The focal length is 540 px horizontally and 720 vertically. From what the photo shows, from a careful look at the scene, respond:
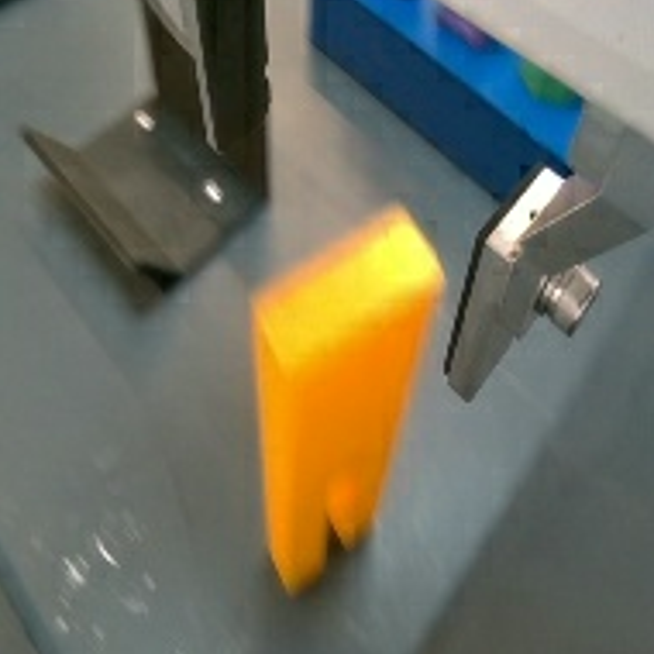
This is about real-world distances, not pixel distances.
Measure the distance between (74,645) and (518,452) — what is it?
23.7 cm

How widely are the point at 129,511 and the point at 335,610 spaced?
11.1 cm

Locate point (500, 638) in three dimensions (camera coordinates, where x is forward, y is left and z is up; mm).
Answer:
(224, -73, -98)

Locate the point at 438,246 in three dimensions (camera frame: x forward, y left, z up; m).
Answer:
(0.362, -0.075, 0.041)

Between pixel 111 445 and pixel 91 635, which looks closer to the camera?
pixel 91 635

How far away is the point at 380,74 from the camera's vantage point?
41.3cm

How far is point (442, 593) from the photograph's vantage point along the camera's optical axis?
0.26 metres

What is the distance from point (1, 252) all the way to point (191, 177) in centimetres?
12.6

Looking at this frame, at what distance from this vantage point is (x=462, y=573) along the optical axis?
10.53 inches

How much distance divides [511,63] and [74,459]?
0.34 m

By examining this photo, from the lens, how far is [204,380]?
307 millimetres

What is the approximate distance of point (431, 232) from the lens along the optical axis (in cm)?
36.7

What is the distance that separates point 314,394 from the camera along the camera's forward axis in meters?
0.15

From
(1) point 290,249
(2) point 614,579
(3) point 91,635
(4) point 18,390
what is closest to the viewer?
(2) point 614,579

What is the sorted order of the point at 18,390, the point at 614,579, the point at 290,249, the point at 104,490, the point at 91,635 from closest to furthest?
the point at 614,579, the point at 91,635, the point at 104,490, the point at 18,390, the point at 290,249

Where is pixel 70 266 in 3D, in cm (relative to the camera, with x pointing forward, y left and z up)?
(33.7, 16.3, 2.9)

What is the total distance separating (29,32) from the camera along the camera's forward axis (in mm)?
440

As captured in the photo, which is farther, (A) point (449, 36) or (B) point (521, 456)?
(A) point (449, 36)

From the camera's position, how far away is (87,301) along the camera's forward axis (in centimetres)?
32.7

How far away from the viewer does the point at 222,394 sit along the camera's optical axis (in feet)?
1.00

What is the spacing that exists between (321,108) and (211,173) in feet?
0.34

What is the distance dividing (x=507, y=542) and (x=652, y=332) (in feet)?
0.44

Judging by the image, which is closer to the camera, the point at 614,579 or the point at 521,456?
the point at 614,579
